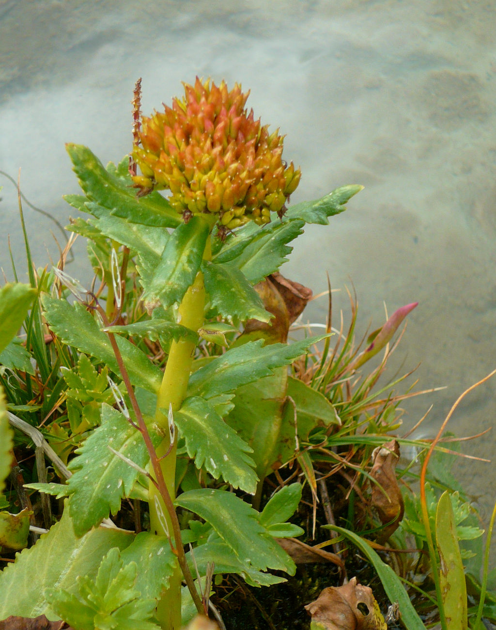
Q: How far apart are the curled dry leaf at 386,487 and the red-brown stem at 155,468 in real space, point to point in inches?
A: The estimated distance from the red-brown stem at 155,468 to the curled dry leaf at 386,487 is 3.4 inches.
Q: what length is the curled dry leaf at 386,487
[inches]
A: Based on the photo, the length of the curled dry leaf at 386,487 is estimated at 0.9 inches.
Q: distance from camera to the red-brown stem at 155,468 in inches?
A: The red-brown stem at 155,468 sits 6.6 inches from the camera.
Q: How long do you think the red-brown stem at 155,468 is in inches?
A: In real life, the red-brown stem at 155,468 is about 2.3 inches long.
